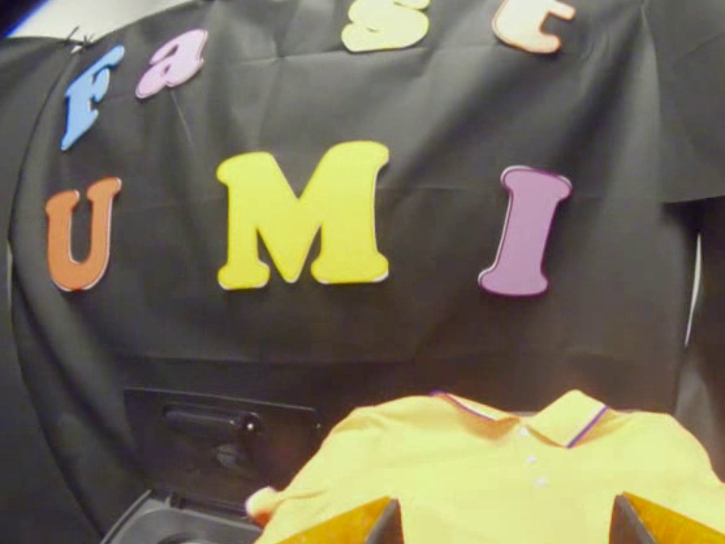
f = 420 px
- Where along the depth axis is the yellow polo shirt at [512, 496], counting from the camera?
- Around 24.8 cm.
- Estimate depth: point [523, 87].
- Around 75.6 cm.
- What's the z-distance of point [474, 276] from the camera?
- Around 79.0 cm.
- What's the camera's distance to point [294, 86]?
- Around 83.5 cm.
- Estimate how far from the lens point [592, 128] is.
- Around 72.9 cm.
